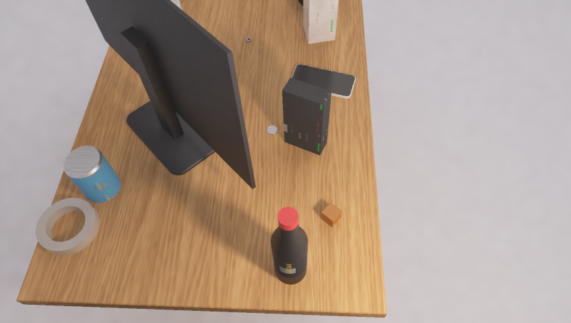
[request] Camera-to-spot at x=7, y=232 range? Report lengths in meters.
[reply] 1.590 m
[request] Camera-to-box at x=306, y=115 range? Report lengths in meters.
[reply] 0.856 m
[request] depth check: the block at x=331, y=214 vs the bottle at x=289, y=247, which is farther
[reply] the block
[request] From the camera, how far is the spot at x=58, y=168? Report lengths in meters.
[reply] 1.732 m
[request] Can you tell if the can at x=92, y=173 is closer to the camera than the spot at x=328, y=31?
[reply] yes
[request] Depth estimate for the spot at x=144, y=83, please. Report lengths in meters.
[reply] 0.864 m
[request] Quick one: depth of the spot at x=44, y=155? Report lengths in meters.
[reply] 1.769 m
